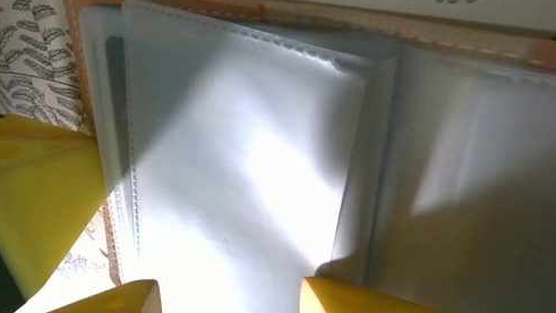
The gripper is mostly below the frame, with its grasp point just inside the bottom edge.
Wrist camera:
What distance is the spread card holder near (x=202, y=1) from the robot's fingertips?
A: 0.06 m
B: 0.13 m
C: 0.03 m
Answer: A
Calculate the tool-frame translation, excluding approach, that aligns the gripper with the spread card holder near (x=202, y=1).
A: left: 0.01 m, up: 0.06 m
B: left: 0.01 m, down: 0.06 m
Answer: A
